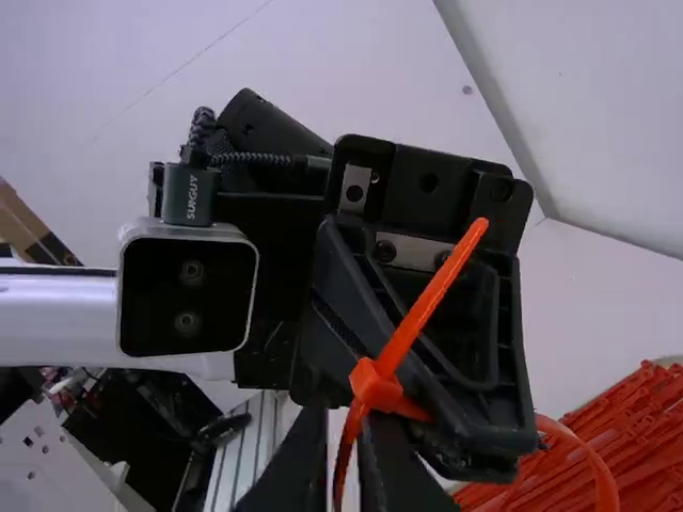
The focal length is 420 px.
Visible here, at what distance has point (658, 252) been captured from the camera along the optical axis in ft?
2.04

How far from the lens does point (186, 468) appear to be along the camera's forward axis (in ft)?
6.92

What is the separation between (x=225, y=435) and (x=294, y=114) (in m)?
0.60

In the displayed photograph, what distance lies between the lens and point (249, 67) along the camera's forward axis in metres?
0.70

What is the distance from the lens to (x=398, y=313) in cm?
10.3

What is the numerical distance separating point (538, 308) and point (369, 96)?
455 millimetres

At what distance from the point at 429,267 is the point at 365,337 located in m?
0.04

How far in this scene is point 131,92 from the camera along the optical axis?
0.69 meters

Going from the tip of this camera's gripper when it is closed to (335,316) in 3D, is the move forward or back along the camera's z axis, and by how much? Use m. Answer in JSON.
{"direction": "forward", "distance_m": 0.026}

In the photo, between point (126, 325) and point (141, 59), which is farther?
point (141, 59)

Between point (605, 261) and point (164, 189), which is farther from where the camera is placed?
point (605, 261)

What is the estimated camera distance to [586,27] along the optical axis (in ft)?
1.65

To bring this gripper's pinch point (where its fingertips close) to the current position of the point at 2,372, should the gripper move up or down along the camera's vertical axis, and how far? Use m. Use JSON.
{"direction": "down", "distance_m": 0.044}

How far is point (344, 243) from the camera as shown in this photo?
122mm

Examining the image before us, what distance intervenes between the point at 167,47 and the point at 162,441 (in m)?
1.93

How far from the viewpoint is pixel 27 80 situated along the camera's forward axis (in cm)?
66.7

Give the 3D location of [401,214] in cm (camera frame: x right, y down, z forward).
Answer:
(2.1, -1.6, 14.8)

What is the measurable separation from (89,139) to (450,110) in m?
0.63

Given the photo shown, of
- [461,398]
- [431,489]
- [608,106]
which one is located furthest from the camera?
[608,106]

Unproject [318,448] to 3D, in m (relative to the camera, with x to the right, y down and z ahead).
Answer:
(-0.004, 0.032, 0.071)

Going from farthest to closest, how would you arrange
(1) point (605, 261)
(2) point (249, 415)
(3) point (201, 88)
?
(2) point (249, 415) > (3) point (201, 88) > (1) point (605, 261)

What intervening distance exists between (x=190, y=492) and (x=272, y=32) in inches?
79.27

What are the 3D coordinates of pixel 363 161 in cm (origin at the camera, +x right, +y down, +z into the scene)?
(0.7, -3.5, 14.6)

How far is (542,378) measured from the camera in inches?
20.78

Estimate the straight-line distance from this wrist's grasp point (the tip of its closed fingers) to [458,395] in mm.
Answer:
27

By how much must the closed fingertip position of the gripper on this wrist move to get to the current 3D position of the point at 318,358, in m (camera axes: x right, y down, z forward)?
(-0.008, -0.004, 0.035)

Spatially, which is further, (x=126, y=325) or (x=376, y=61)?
(x=376, y=61)
